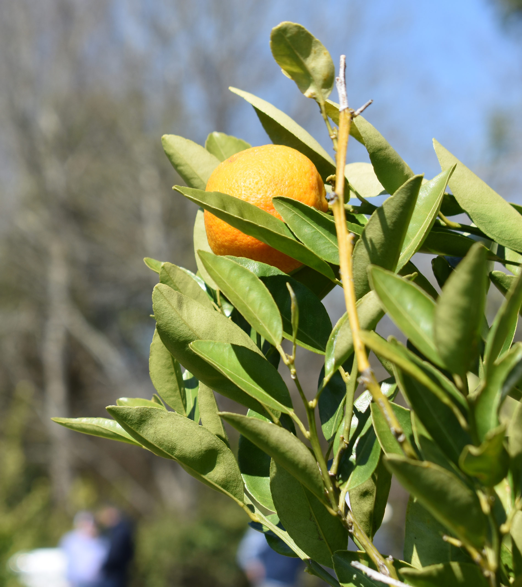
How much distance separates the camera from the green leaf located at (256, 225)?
38 cm
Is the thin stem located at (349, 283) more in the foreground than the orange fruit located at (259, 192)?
yes
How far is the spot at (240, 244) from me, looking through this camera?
42 cm
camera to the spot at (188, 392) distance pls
44 cm
